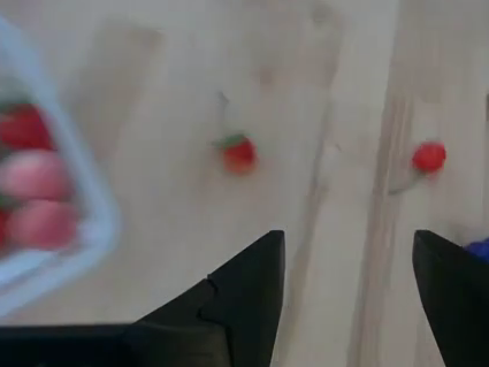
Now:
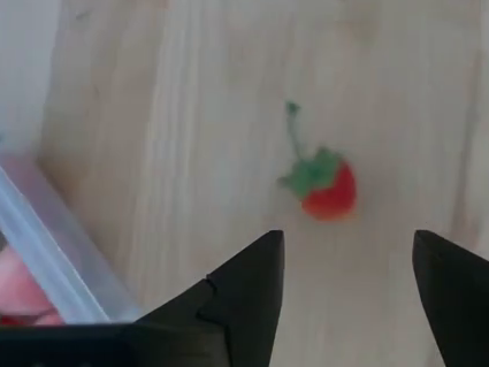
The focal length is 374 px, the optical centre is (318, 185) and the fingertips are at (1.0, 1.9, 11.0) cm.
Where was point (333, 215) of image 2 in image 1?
[239, 168]
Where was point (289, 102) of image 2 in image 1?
[221, 93]
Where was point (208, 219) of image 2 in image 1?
[160, 160]
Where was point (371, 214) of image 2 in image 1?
[262, 172]
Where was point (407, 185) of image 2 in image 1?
[285, 160]
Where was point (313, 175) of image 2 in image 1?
[228, 140]
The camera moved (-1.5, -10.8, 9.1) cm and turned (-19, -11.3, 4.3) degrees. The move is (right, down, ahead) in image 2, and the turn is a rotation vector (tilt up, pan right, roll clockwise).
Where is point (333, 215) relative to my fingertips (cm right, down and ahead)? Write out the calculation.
Same point in image 1: (239, 168)
Lens distortion: small
Without the rotation = (239, 168) rotated by (19, 11.3, -4.3) degrees = (306, 42)
Shift in y = 42 - 215 = -173 px
Pixels from centre = 42 - 185 = -143 px
Depth = (focal length × move down - pixels from centre × move ahead) / shift = (374 × (-10.8) - (-143) × 9.1) / (-173) = (-4039.2 - (-1301.3)) / (-173) = -2737.9 / (-173) = 15.8 cm
Right of the camera = (x - centre x) × depth / focal length = (333 - 318) × 15.8 / 374 = 0.6 cm
Down from the camera = (y - centre y) × depth / focal length = (215 - 185) × 15.8 / 374 = 1.3 cm
From the fingertips = (right, down, depth) - fingertips = (0.6, 1.3, 15.8) - (1.0, 1.9, 11.0) = (-0.4, -0.6, 4.8) cm
Between the fingers? no
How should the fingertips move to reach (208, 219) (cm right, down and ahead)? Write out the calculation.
Same point in image 1: (160, 160)
Lens distortion: small
Without the rotation = (160, 160) rotated by (19, 11.3, -4.3) degrees = (227, 43)
Shift in y = 43 - 219 = -176 px
Pixels from centre = 43 - 185 = -142 px
Depth = (focal length × move down - pixels from centre × move ahead) / shift = (374 × (-10.8) - (-142) × 9.1) / (-176) = (-4039.2 - (-1292.2)) / (-176) = -2747 / (-176) = 15.6 cm
Right of the camera = (x - centre x) × depth / focal length = (208 - 318) × 15.6 / 374 = -4.6 cm
Down from the camera = (y - centre y) × depth / focal length = (219 - 185) × 15.6 / 374 = 1.4 cm
From the fingertips = (right, down, depth) - fingertips = (-4.6, 1.4, 15.6) - (1.0, 1.9, 11.0) = (-5.6, -0.5, 4.6) cm
Between the fingers? no
